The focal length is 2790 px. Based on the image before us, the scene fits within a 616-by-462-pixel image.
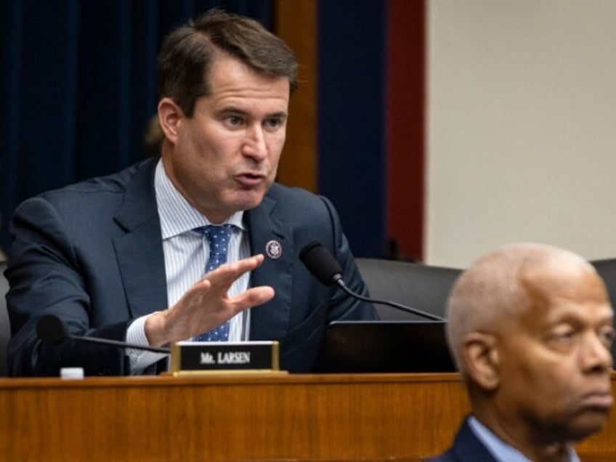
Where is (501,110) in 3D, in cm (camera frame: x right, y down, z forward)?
(69, -43, 996)

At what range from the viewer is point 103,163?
8.77 metres

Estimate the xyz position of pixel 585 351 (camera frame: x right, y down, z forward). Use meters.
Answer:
(0.30, 0.13, 3.05)

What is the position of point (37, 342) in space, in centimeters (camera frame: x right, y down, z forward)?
(-52, 21, 537)

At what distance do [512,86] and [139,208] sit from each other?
412 cm

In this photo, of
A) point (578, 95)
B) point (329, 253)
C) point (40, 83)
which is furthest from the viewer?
point (578, 95)

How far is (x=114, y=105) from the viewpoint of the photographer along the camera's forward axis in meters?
8.73

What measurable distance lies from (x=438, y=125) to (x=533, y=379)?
690 cm

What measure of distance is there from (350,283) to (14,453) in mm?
2405

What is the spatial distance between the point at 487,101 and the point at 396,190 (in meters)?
0.48

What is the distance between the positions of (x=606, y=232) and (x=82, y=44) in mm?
2318

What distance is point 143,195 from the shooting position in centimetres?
611

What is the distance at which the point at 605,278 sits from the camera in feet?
24.0

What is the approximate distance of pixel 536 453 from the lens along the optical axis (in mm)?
3162

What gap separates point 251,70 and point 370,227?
11.9 ft

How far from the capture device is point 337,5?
9645mm

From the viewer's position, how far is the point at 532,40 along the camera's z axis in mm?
9999

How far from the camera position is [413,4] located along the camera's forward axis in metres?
9.89

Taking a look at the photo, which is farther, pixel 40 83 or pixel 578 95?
pixel 578 95

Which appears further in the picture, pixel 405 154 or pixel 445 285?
pixel 405 154

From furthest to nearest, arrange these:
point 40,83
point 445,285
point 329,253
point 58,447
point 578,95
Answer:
point 578,95 → point 40,83 → point 445,285 → point 329,253 → point 58,447

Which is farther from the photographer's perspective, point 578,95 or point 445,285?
point 578,95

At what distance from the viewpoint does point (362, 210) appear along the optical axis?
9.60 meters
